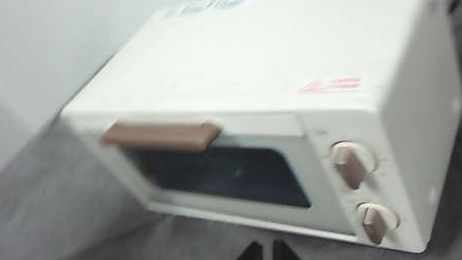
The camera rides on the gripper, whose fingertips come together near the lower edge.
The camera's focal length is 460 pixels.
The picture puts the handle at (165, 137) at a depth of 412 millimeters.
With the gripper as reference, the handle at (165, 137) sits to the left.
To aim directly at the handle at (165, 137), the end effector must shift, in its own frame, down.
